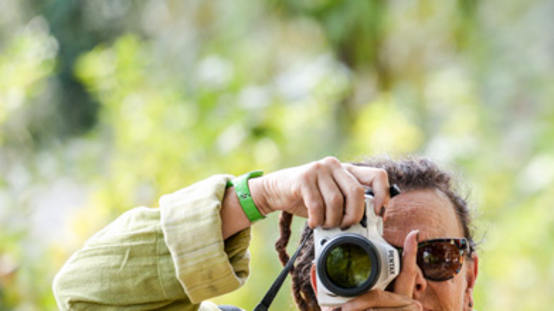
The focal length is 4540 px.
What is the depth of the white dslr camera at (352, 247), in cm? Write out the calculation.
Endpoints: (316, 292), (399, 251)
True span ≈ 10.1 cm
Span in pixels = sqrt((399 - 316)^2 + (292 - 251)^2) = 93 px
Distance = focal length * true span / span in pixels = 4540 * 10.1 / 93 = 493.1 cm
